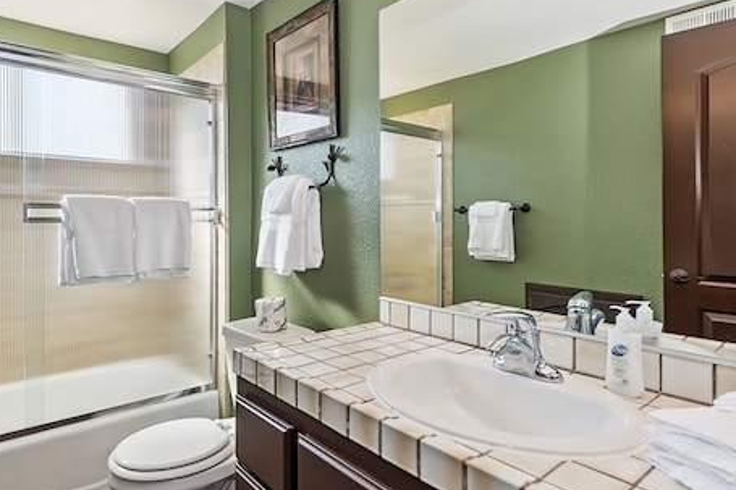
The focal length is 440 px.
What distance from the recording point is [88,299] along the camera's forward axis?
1.98 metres

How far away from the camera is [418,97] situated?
145 centimetres

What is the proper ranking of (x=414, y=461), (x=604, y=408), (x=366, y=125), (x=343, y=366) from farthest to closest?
1. (x=366, y=125)
2. (x=343, y=366)
3. (x=604, y=408)
4. (x=414, y=461)

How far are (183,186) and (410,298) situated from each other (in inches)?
54.4

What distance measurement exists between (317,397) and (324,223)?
1072mm

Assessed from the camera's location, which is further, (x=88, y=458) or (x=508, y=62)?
(x=88, y=458)

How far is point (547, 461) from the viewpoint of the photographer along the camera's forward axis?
0.69m

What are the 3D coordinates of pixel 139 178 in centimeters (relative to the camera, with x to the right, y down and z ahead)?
(-111, -32, 204)

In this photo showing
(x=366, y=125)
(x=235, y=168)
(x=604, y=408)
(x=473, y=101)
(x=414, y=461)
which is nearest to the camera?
(x=414, y=461)

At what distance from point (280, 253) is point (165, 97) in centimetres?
106

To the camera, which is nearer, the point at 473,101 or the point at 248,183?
the point at 473,101

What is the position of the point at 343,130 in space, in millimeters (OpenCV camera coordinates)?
(-105, -468, 1769)

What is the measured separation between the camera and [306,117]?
1.92m

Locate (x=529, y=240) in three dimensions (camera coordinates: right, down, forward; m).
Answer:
(0.42, -0.02, 1.23)

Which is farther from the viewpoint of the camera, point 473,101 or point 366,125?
point 366,125

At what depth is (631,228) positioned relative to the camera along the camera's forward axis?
1.05 meters

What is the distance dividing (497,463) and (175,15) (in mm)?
2618

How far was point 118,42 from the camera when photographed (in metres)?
2.69

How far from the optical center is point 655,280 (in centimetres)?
102

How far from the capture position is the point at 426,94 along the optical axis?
1.43m

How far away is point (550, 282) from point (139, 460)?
4.57 ft

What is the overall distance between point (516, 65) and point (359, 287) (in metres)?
0.95

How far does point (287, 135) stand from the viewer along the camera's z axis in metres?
2.04
